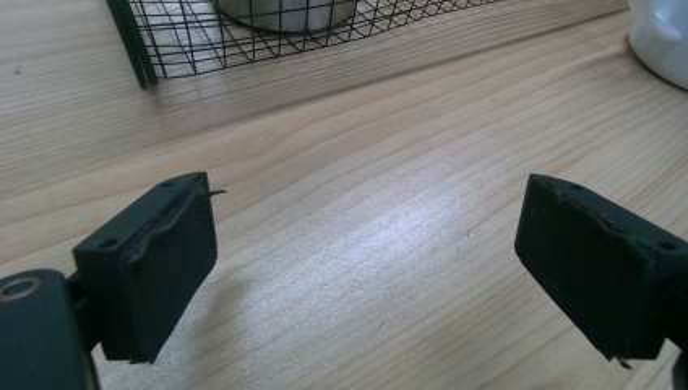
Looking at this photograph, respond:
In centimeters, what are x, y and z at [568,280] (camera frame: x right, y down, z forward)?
(5.1, 1.9, 7.9)

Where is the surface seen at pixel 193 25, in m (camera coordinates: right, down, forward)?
(-0.080, -0.091, 0.187)

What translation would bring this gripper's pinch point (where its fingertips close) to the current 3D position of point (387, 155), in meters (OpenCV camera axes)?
(0.009, -0.019, 0.043)

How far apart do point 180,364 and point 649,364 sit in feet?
0.47

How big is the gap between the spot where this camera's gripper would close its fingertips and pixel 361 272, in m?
0.03

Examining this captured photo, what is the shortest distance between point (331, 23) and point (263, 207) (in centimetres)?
11.9

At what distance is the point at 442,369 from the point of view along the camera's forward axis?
109 mm

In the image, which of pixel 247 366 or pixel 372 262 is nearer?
pixel 247 366

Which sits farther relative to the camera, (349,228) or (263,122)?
(263,122)

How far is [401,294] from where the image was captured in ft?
0.40

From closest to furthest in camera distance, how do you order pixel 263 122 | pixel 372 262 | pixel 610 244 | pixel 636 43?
pixel 610 244 → pixel 372 262 → pixel 263 122 → pixel 636 43

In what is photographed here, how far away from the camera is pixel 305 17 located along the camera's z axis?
0.18 metres

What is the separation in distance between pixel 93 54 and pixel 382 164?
0.15 meters

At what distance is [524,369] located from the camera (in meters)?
0.11

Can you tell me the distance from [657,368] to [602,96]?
0.15 m

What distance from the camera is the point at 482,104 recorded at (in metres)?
0.18

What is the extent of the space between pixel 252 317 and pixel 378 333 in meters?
0.04

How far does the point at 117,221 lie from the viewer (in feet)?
0.22

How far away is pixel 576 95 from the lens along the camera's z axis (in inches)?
7.72

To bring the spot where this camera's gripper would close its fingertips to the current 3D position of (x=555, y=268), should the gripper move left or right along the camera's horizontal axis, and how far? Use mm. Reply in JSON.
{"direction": "right", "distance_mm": 41}

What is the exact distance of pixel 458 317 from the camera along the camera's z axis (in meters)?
0.12

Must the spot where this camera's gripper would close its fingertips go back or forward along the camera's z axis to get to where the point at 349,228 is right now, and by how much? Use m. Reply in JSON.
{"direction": "forward", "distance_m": 0.021}

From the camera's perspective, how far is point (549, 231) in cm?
8.5

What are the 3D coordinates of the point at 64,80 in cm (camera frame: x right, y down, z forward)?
(-12.5, -5.1, 15.5)

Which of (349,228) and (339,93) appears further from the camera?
(339,93)

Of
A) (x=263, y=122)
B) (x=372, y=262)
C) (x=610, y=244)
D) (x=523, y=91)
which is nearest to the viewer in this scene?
(x=610, y=244)

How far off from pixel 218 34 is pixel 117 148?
84mm
